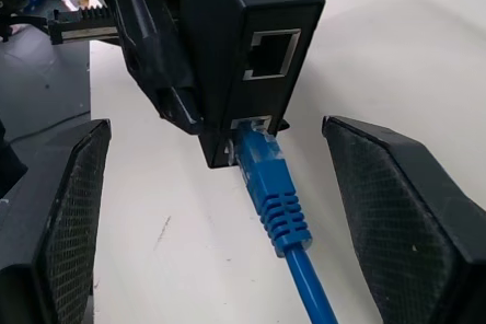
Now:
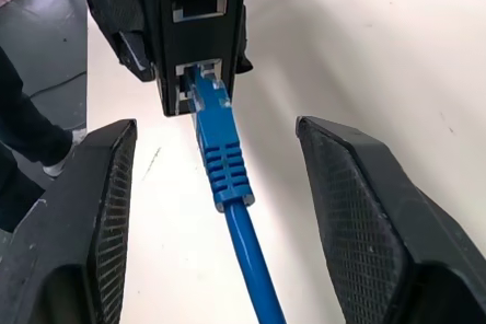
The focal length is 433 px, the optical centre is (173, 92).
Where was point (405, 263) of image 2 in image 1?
on the gripper
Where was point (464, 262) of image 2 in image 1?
on the gripper
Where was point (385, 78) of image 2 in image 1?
hidden
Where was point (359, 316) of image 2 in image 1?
on the gripper
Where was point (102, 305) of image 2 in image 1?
on the gripper
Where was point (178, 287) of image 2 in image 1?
out of view
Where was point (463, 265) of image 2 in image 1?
on the gripper
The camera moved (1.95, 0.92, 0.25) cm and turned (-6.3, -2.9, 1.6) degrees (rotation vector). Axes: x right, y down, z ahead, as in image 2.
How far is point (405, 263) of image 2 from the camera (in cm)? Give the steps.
Same point in image 1: it moves with the camera, so can't triangulate
Estimated depth ≈ 5.7 cm
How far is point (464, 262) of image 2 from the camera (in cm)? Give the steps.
Same point in image 1: it moves with the camera, so can't triangulate
Estimated depth ≈ 5.5 cm
